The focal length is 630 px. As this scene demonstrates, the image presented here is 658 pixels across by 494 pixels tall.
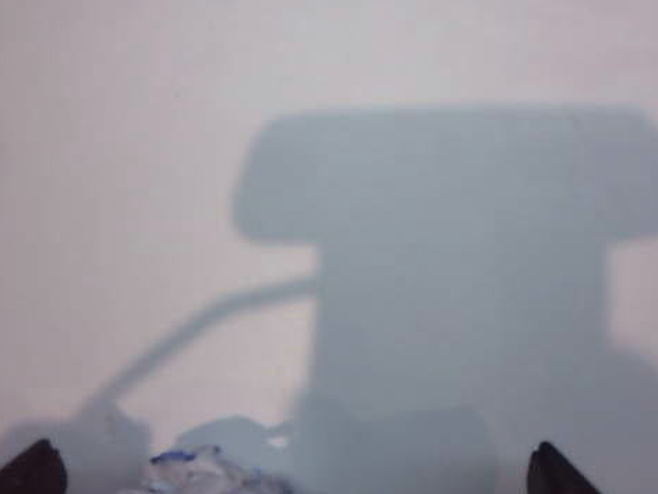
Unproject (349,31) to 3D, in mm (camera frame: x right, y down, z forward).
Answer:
(4, -43, 125)

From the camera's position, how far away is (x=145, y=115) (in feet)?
0.42

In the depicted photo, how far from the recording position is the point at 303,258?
122 mm

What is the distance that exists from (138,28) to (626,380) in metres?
0.12

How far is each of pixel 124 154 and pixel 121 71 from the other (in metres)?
0.02

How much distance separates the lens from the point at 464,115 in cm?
12.0

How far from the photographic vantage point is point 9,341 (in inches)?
5.02

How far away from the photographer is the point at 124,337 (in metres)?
0.12

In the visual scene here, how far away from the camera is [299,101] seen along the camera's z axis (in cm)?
12.5

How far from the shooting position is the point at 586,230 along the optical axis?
0.12 meters

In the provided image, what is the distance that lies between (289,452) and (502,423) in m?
0.04

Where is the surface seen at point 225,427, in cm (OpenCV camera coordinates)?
(-1.9, 3.3, 12.1)

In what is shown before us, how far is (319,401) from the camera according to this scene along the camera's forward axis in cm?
11.9

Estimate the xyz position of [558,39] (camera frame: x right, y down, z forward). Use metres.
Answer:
(0.044, -0.040, 0.119)

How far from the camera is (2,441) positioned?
0.413ft

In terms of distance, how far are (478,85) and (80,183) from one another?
0.08m
